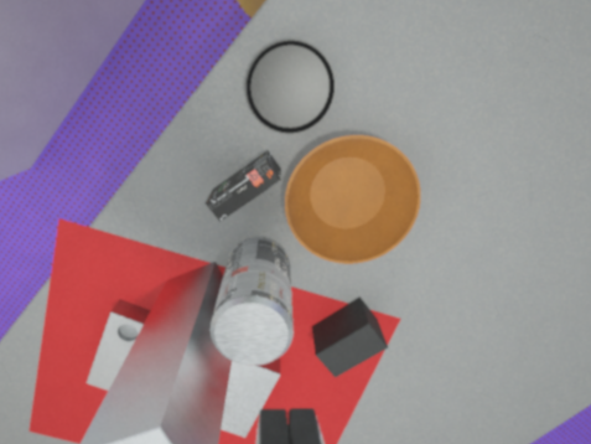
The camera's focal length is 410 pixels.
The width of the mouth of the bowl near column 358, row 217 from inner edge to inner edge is 4.7 inches.
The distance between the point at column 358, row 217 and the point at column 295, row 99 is 5.2 inches.
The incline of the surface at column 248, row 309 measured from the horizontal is 1°.
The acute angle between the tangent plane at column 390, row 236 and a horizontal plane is 56°.
